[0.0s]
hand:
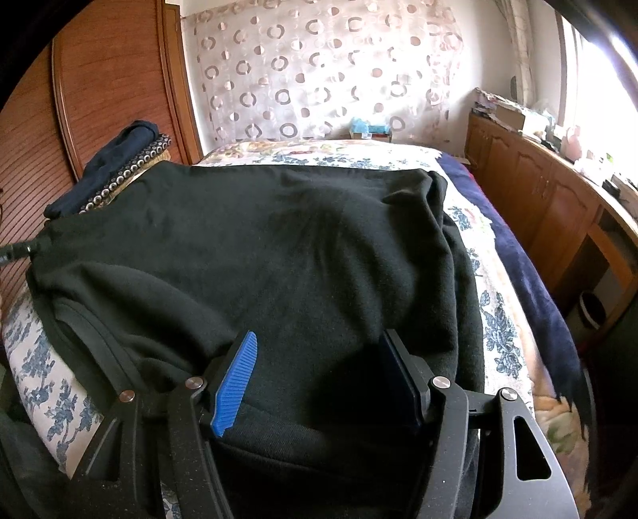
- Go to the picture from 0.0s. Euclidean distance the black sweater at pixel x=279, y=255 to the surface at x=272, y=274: 1.8 centimetres.
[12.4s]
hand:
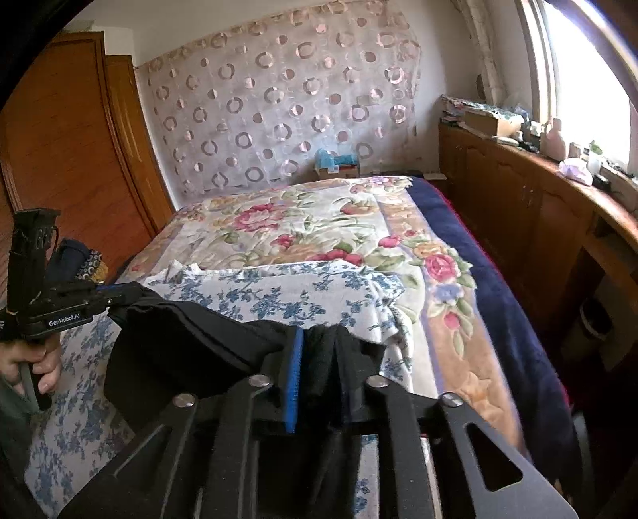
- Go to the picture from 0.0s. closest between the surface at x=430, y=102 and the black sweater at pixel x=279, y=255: The black sweater at pixel x=279, y=255.
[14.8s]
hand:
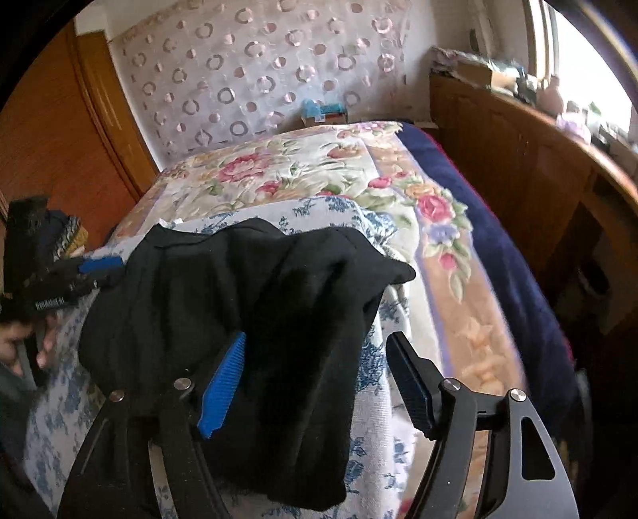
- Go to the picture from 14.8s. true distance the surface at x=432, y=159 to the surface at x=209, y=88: 161.1 centimetres.
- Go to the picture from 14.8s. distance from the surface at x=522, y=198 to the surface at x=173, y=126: 238.1 centimetres.
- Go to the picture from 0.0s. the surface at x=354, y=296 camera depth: 15.6 centimetres.
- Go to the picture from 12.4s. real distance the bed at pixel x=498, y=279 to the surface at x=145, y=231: 155.5 centimetres.
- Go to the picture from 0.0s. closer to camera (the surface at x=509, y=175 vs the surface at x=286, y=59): The surface at x=509, y=175.
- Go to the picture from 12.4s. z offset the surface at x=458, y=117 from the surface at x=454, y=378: 80.4 centimetres.
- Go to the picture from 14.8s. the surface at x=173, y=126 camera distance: 154.7 centimetres.
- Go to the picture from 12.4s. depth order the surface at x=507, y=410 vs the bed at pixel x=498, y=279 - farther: The bed at pixel x=498, y=279.
